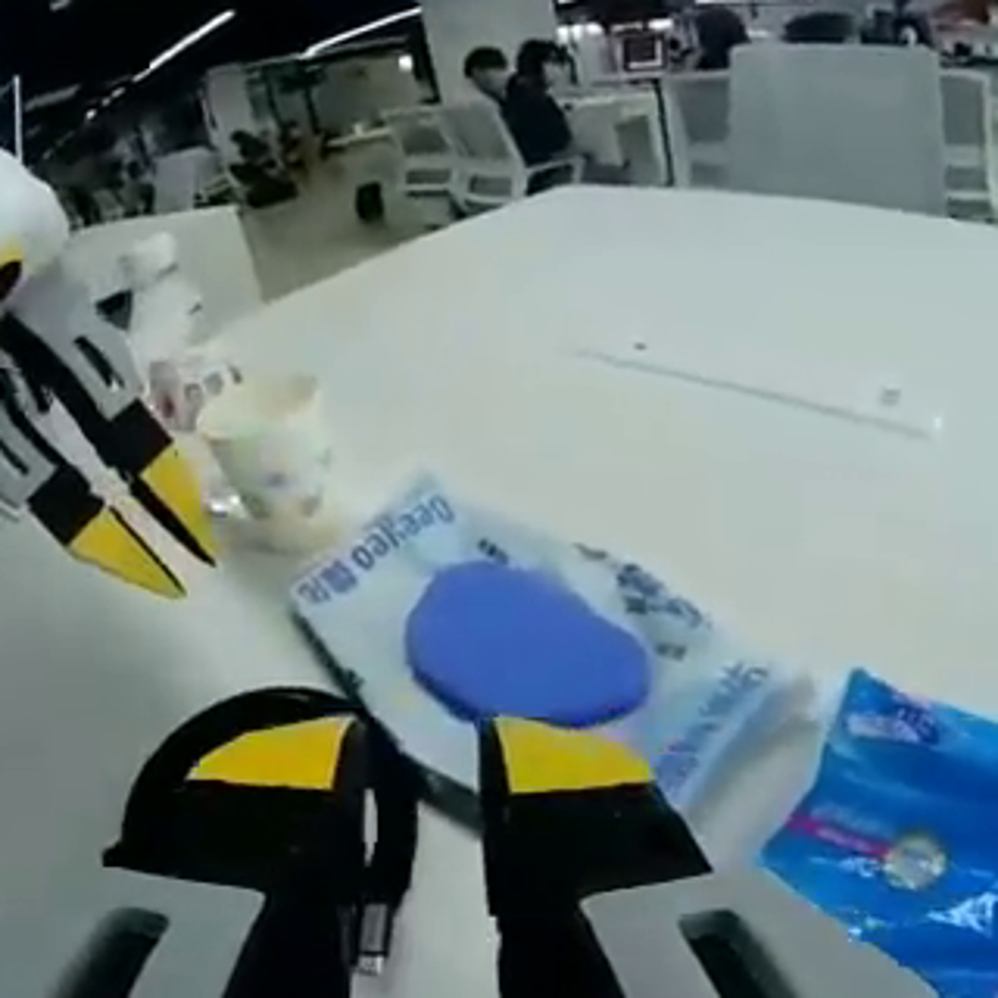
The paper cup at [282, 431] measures fifty-six millimetres across.
